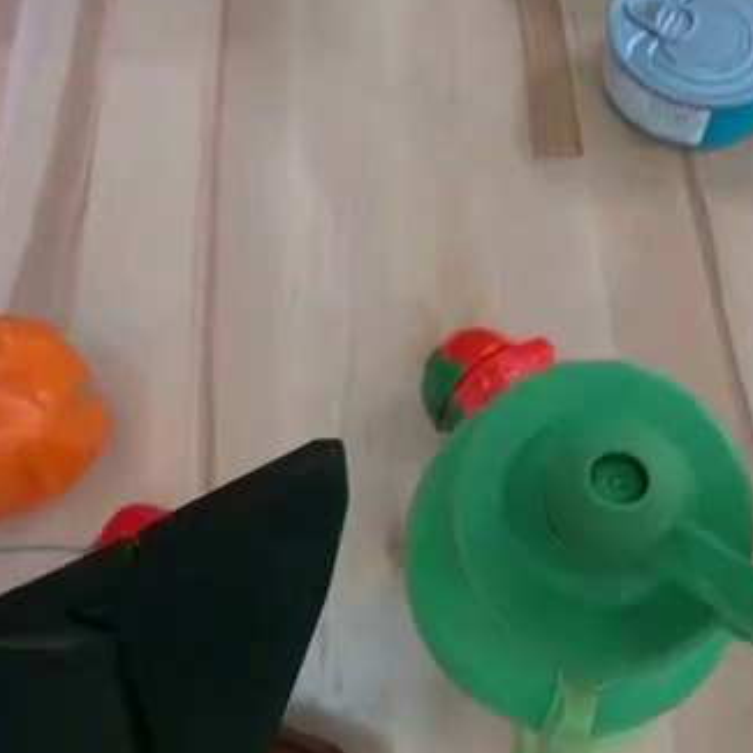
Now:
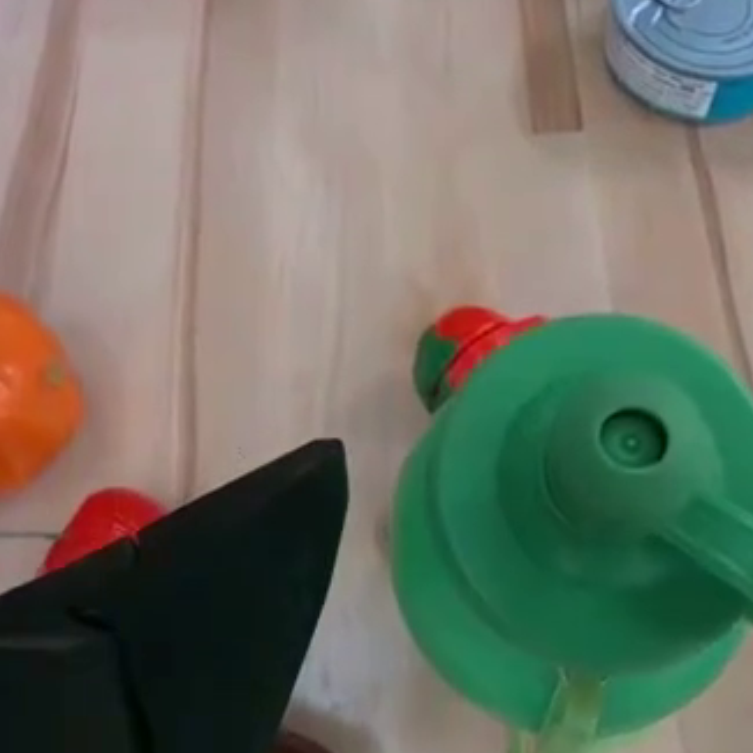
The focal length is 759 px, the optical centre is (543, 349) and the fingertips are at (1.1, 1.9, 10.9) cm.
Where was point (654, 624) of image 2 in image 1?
[642, 636]
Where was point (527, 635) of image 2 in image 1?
[531, 647]
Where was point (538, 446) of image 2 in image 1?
[537, 484]
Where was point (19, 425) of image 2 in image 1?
[51, 444]
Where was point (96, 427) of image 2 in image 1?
[120, 445]
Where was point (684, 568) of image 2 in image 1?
[668, 588]
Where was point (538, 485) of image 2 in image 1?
[539, 518]
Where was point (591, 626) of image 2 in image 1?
[587, 639]
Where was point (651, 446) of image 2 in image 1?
[634, 485]
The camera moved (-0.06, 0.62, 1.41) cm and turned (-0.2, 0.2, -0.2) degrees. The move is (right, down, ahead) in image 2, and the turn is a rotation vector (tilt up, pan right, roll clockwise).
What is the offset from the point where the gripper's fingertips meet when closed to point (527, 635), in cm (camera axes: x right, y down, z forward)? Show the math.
In image 1: (531, 647)
Lens distortion: small
With the camera's turn undone = (531, 647) rotated by (0.2, -0.2, 0.2) degrees = (527, 644)
Parallax in y = 644 − 635 = 9 px, too small to triangulate
Depth ≈ 9.1 cm
Right of the camera = (x − centre x) × depth / focal length = (527 − 543) × 9.1 / 759 = -0.2 cm
Down from the camera = (y − centre y) × depth / focal length = (635 − 349) × 9.1 / 759 = 3.4 cm
Offset = (right, down, depth) − fingertips = (-0.2, 3.4, 9.1) − (1.1, 1.9, 10.9) = (-1.3, 1.5, -1.8) cm
Would the fingertips close on that exact spot? yes
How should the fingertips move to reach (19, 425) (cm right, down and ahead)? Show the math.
In image 1: (51, 444)
Lens distortion: small
With the camera's turn undone = (51, 444) rotated by (0.2, -0.2, 0.2) degrees = (47, 440)
Parallax in x = 47 − 19 = 28 px
Pixels from centre = 47 − 543 = -496 px
Depth = (focal length × move right − pixels from centre × move ahead) / parallax = (759 × (-0.06) − (-496) × 1.41) / 28 = (-45.54 − (-699.36)) / 28 = 653.82 / 28 = 23.4 cm
Right of the camera ≈ -16.4 cm
Down from the camera ≈ 2.4 cm
Offset = (right, down, depth) − fingertips = (-16.4, 2.4, 23.4) − (1.1, 1.9, 10.9) = (-17.5, 0.5, 12.5) cm
Would the fingertips close on that exact spot? no
